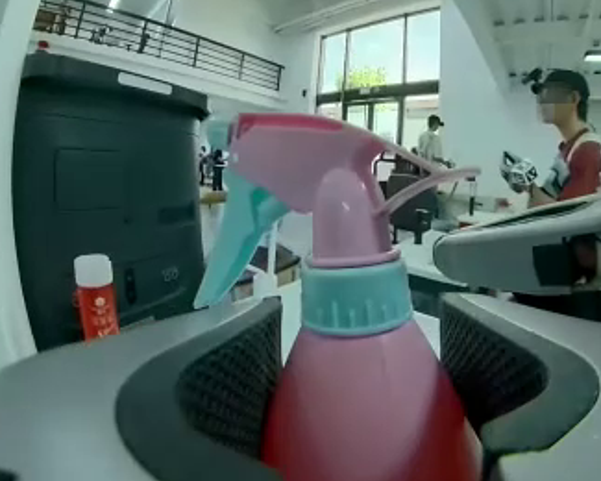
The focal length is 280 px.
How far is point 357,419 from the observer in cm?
7.0

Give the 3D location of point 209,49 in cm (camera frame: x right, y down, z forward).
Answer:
(-213.2, -394.1, 507.9)

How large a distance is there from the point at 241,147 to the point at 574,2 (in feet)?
11.314

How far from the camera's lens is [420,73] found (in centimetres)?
445.7

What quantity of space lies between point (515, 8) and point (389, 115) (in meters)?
3.557

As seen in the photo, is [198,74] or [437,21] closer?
[437,21]

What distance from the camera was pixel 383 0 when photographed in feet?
13.611

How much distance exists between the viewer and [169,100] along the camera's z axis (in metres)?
0.605

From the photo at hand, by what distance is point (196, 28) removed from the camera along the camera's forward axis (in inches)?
182.79

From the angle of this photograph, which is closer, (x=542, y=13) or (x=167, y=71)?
(x=542, y=13)

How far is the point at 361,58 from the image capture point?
5.203m

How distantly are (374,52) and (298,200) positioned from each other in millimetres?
6496

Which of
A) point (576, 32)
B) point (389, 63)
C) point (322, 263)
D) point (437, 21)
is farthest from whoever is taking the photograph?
point (389, 63)

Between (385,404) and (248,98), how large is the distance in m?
6.994

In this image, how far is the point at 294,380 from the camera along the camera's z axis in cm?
8.3

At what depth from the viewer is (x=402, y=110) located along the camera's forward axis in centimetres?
495.3

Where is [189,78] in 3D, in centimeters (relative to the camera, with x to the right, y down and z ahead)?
(-240.5, -314.5, 502.8)
